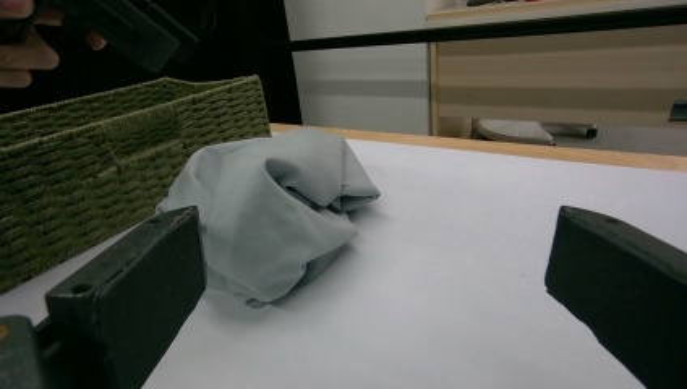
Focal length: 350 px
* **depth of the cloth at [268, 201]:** 249 millimeters
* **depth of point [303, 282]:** 282 millimeters
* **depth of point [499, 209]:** 339 millimeters
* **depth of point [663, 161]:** 397 millimeters
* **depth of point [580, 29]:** 906 millimeters
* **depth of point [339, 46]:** 1344 millimeters
